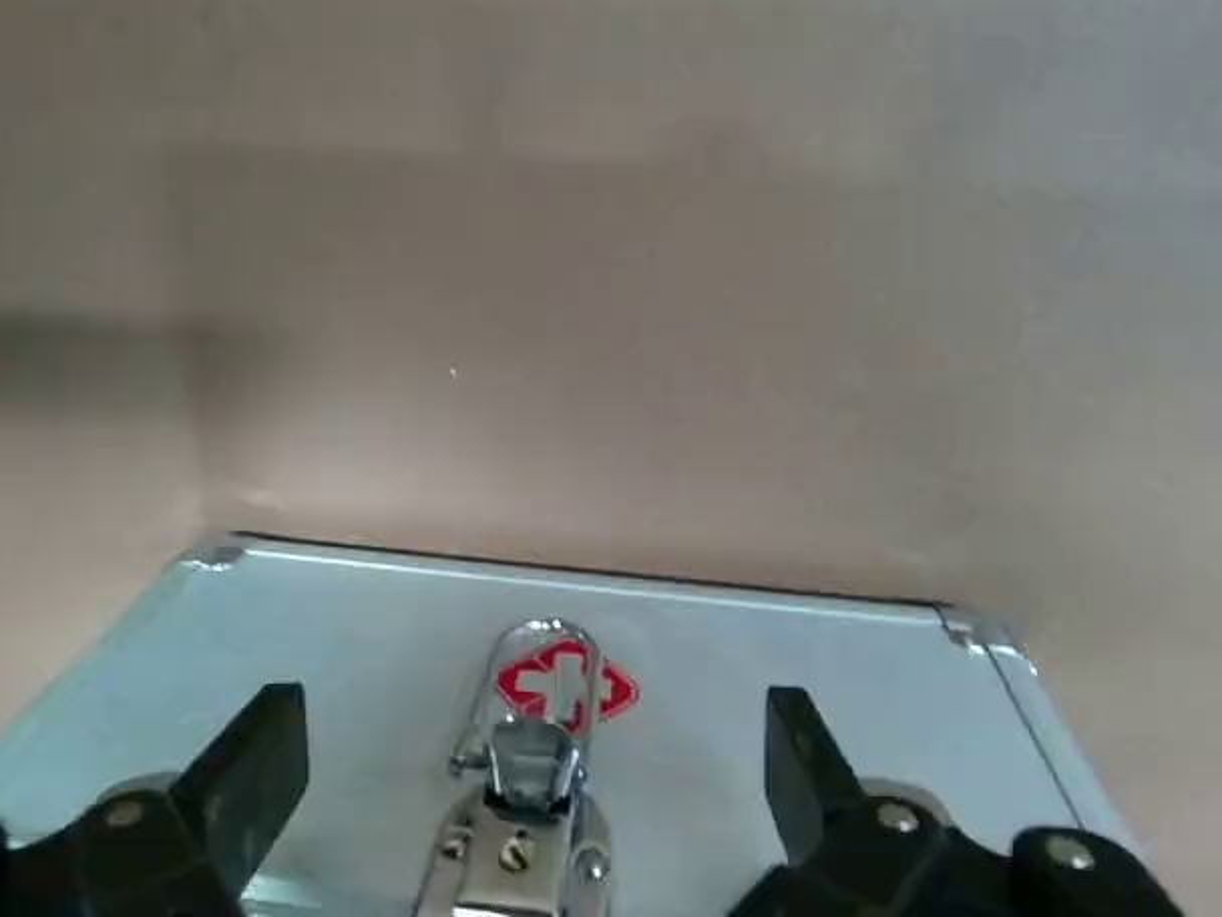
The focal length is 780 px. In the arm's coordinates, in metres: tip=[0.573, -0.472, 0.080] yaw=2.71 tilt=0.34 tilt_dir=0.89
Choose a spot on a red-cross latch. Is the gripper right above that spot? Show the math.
Red-cross latch: at (541, 696)
Where the gripper would land: (541, 698)
Offset right in the picture ≈ -0.004 m
Offset up in the picture ≈ -0.020 m
Picture right, in the arm's axes = (cos(yaw), sin(yaw)) = (cos(2.71), sin(2.71)) = (-0.908, 0.418)
Picture up, in the arm's axes = (-sin(yaw), cos(yaw)) = (-0.418, -0.908)
Move = offset right * picture right + offset up * picture up = -0.004 * (-0.908, 0.418) + (-0.020) * (-0.418, -0.908) = (0.012, 0.016) m
New position = tip + move = (0.573, -0.472) + (0.012, 0.016) = (0.585, -0.456) m
Length of the move = sqrt(0.012^2 + 0.016^2) = 0.02000 m
Lined up (within 0.02 m)? 0.02000 >= 0.02, so no
